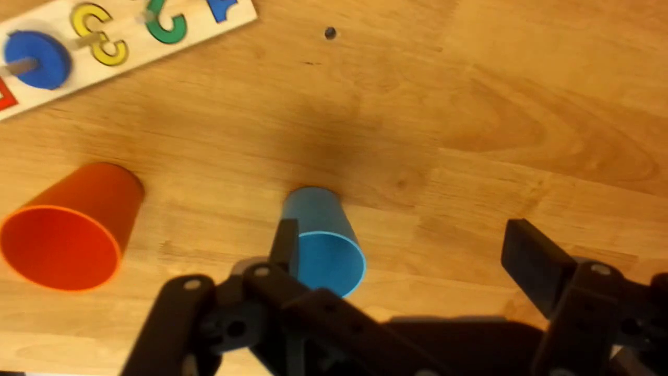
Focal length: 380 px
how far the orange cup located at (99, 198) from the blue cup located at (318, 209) It's about 16.1 centimeters.
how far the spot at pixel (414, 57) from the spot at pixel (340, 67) It's about 6.0 centimeters.
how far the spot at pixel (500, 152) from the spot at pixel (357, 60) It's about 16.2 centimeters.
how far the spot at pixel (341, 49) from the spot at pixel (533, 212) It's about 26.2 centimeters.
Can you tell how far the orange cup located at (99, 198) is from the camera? Maybe 27.7 centimeters.
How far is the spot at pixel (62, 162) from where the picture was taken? 32.3 centimeters, roughly.
